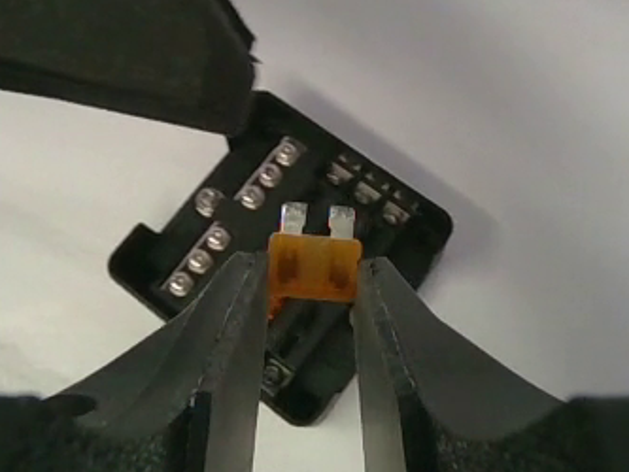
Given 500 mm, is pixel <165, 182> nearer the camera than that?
Yes.
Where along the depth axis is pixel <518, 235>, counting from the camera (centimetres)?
I'd estimate 28 cm.
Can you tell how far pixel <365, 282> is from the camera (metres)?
Depth: 0.13 m.
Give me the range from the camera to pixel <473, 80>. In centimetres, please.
It's roughly 29 cm from the lens.
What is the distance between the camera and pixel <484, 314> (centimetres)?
About 27 cm.
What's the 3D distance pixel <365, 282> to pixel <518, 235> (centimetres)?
Around 16 cm, point to point.
